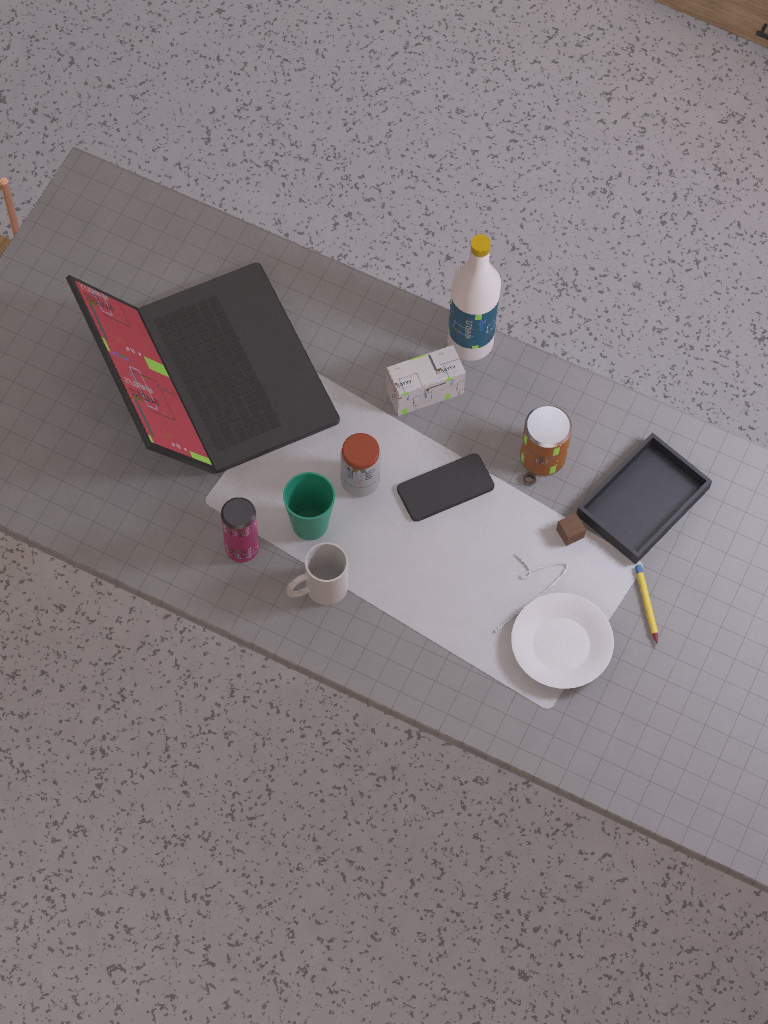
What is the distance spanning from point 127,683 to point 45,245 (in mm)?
1009

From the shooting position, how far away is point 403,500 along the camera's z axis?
11.346ft

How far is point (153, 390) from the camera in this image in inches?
135.22

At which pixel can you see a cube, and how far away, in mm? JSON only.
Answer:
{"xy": [571, 529], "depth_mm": 3415}

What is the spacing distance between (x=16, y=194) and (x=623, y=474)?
184.0 centimetres

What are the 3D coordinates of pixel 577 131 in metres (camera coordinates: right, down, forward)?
(0.427, -0.840, 4.848)

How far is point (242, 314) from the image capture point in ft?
11.774

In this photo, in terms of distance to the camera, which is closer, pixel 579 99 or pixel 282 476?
pixel 282 476

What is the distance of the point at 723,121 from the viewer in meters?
4.866

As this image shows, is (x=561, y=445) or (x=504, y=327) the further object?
(x=504, y=327)

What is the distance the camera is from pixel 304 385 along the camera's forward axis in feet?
11.601

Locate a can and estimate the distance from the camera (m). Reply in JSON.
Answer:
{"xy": [240, 529], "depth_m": 3.302}

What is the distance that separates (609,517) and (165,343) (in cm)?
77.1

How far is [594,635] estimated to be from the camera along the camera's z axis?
3.367 meters

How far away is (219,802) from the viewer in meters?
4.194

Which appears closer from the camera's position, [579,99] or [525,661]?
[525,661]

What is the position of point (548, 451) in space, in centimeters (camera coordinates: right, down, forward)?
(25.5, -9.4, 340.5)

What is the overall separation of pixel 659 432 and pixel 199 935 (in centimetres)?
133.0

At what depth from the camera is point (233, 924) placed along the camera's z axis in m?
4.096
